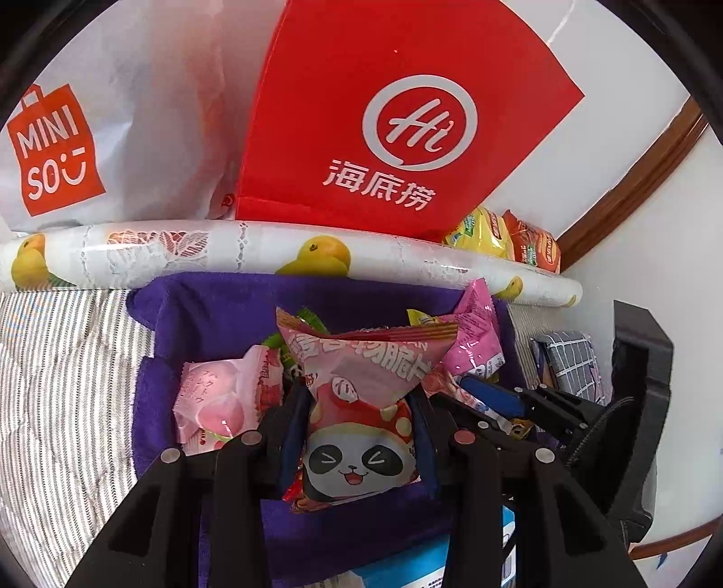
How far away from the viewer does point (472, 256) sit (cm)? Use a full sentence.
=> Point (472, 256) sits 26.5 cm from the camera.
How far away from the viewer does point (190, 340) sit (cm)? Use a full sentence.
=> Point (190, 340) sits 16.2 cm from the camera.
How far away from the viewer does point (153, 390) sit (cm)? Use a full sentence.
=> Point (153, 390) sits 12.2 cm from the camera.
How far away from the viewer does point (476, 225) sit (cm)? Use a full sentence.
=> Point (476, 225) sits 33.4 cm from the camera.
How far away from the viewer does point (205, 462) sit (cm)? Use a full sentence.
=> Point (205, 462) sits 6.7 cm from the camera.
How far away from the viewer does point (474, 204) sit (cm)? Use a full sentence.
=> Point (474, 204) sits 24.3 cm from the camera.
